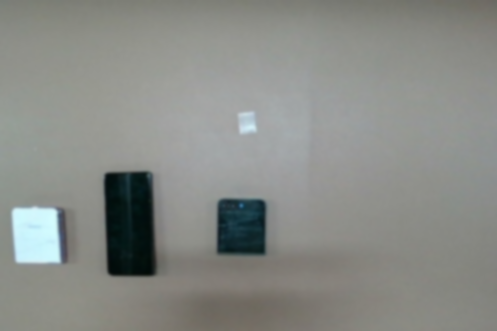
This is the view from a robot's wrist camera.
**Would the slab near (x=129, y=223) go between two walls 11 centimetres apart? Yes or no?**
yes

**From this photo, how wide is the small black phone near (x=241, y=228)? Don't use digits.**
seven centimetres

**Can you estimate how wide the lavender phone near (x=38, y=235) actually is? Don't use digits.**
eight centimetres

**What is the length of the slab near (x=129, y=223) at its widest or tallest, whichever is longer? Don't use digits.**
sixteen centimetres

